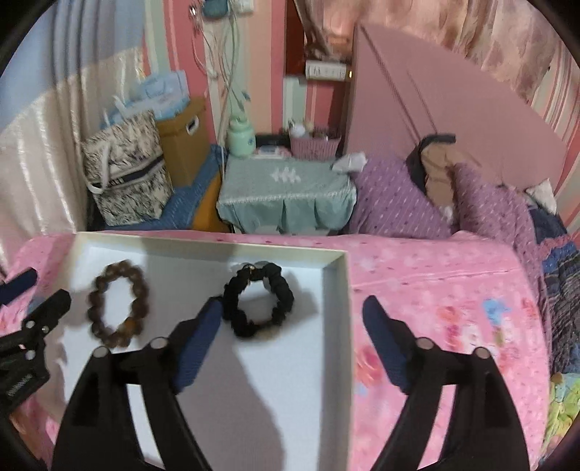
**From this vantage point, how far off is point (352, 91)?**
614 mm

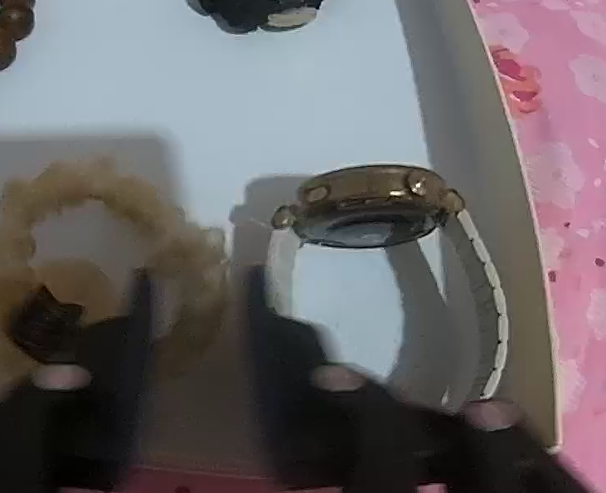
**From this vantage point, how far off is point (496, 436)?**
75 mm

